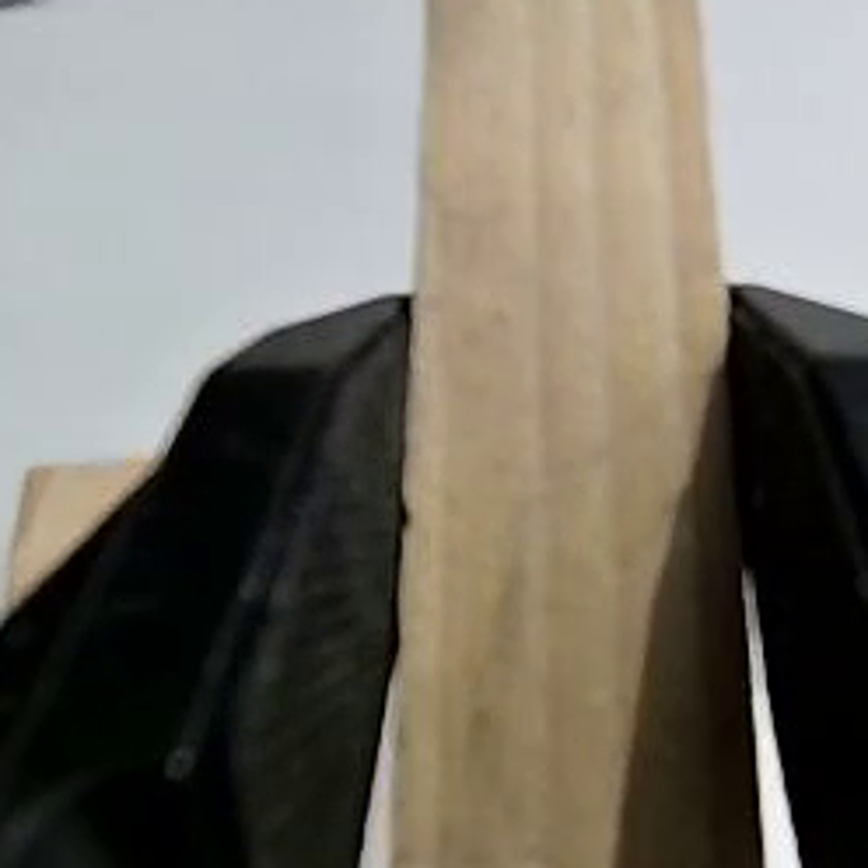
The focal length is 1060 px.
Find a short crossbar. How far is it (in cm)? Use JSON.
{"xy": [575, 271], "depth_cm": 9.3}
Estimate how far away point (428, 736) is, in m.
0.079
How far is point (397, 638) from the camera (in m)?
0.083
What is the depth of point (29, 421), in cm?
20.9
